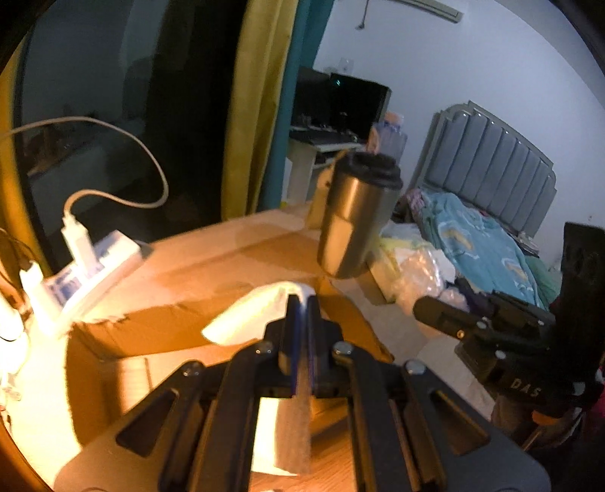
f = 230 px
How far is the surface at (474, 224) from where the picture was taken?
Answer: The surface at (474, 224) sits about 1.309 m away.
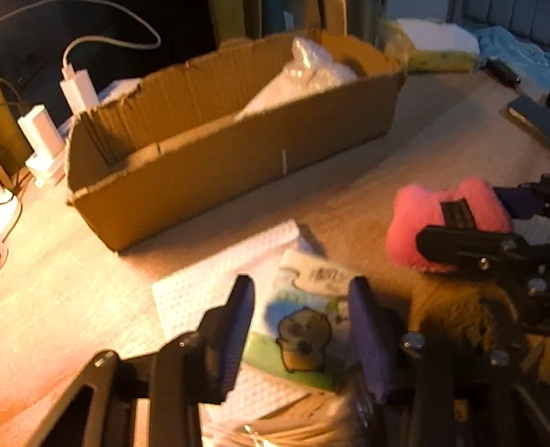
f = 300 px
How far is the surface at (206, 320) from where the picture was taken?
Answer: The surface at (206, 320) sits about 0.093 m away.
